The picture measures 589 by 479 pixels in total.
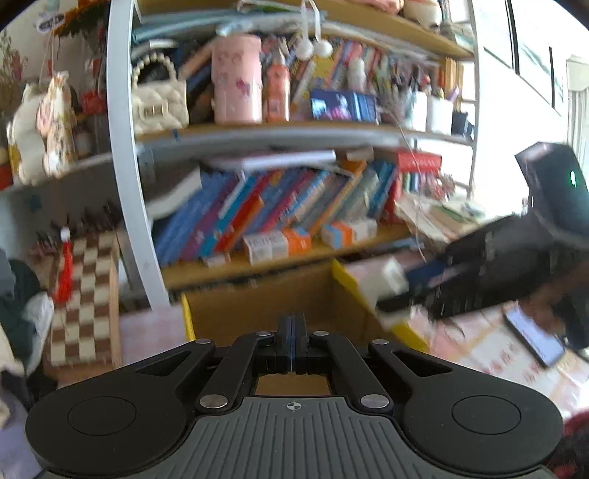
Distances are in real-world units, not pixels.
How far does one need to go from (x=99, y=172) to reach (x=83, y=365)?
1.672 ft

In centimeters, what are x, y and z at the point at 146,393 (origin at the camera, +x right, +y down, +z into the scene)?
(-3.9, 3.6, 5.7)

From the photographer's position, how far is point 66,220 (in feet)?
1.772

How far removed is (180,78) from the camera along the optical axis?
0.392 m

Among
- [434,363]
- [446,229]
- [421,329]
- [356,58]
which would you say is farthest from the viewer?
[446,229]

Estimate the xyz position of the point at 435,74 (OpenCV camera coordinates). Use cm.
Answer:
(42.4, -54.2, 62.1)

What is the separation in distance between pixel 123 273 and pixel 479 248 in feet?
2.022

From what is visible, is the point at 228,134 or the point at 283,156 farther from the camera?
the point at 228,134

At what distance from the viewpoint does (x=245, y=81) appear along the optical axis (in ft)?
1.275

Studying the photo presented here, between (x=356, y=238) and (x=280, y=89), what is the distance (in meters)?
0.391

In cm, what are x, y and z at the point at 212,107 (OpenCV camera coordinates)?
(-14.8, -26.4, 42.8)

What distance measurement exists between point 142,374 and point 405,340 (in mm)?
292

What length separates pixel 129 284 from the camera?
53.3 cm

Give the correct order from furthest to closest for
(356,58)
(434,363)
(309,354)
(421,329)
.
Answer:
(356,58) > (421,329) > (309,354) > (434,363)

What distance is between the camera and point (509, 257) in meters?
0.138

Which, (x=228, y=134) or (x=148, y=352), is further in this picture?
(x=228, y=134)

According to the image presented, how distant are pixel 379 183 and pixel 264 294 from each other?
48.9 cm

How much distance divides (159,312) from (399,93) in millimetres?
711

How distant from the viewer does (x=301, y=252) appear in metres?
0.620

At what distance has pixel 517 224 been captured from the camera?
15.7cm

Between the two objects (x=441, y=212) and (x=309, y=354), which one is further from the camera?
(x=441, y=212)

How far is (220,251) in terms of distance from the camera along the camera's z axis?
1.955 feet

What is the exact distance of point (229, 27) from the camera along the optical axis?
0.356m
